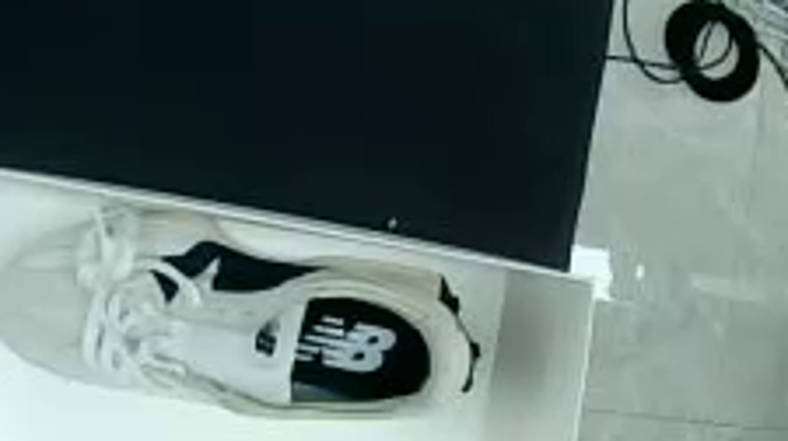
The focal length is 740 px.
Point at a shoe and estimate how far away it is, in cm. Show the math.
Pixel: (134, 299)
Endpoints: (214, 400), (244, 249)
Span in the image = sqrt((244 - 214)^2 + (400 - 249)^2) = 154 px
Actual span ≈ 8.4 cm
Depth = focal length * actual span / span in the image = 740 * 8.4 / 154 = 40.4 cm
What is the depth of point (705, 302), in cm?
130.1
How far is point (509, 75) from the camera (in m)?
0.469
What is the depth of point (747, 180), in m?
1.292
